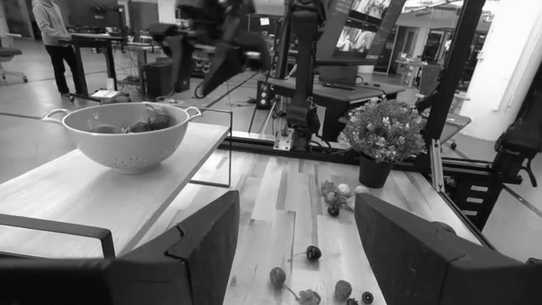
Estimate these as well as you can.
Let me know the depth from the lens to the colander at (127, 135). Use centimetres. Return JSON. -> {"result_cm": 30.6}
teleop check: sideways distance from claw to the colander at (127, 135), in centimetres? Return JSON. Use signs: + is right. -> {"right_cm": -17.5}
